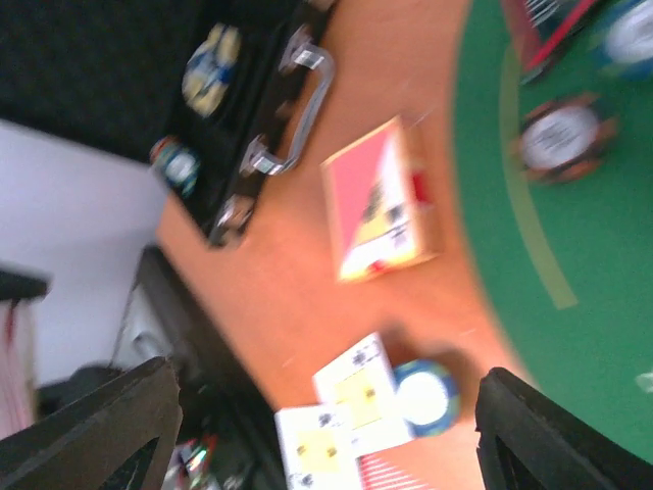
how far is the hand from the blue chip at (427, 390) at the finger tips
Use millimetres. About 138 mm.
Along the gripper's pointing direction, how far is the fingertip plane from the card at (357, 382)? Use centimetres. About 12.4 cm.
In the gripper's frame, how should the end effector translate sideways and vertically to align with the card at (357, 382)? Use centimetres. Right by 1.7 cm, down by 12.2 cm.
